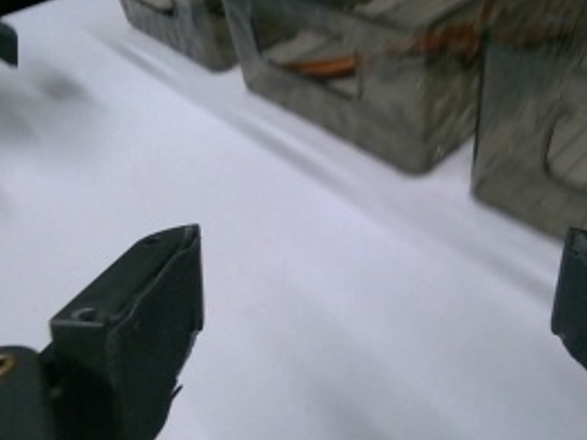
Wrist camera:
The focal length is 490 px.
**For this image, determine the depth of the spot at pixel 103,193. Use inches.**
Its depth is about 10.7 inches.

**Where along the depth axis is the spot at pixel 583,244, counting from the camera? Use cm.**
Close to 8.4 centimeters.

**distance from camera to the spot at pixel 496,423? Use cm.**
The spot at pixel 496,423 sits about 14.6 centimeters away.

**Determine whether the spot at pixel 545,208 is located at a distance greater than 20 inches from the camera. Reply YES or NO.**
NO

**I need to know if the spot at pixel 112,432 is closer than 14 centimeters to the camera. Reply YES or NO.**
YES

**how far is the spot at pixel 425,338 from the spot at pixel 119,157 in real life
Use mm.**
The distance is about 209 millimeters.

